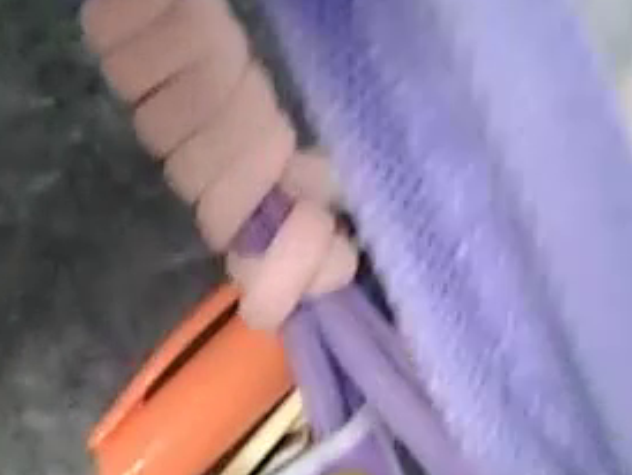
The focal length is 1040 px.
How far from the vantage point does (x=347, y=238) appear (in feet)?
0.441

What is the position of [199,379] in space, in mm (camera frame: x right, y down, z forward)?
(-15, 19, 135)

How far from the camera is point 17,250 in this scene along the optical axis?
0.139 m

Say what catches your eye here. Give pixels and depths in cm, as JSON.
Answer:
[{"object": "pink wrap", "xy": [208, 107], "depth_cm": 12.9}]

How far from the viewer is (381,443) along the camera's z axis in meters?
0.135

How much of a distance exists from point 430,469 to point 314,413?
17 mm

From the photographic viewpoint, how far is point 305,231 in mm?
130

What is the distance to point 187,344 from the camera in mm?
137

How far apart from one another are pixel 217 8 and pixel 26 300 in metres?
0.046

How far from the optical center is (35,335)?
0.458 feet

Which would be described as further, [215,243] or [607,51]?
[607,51]

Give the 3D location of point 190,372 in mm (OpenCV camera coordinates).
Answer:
(-17, 18, 135)

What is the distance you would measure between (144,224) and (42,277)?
15 mm

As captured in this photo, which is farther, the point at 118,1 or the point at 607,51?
the point at 607,51

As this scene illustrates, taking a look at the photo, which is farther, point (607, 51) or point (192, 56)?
point (607, 51)

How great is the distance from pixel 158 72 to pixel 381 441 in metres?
0.055

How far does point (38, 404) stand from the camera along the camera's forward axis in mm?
139

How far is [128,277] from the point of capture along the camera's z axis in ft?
0.464
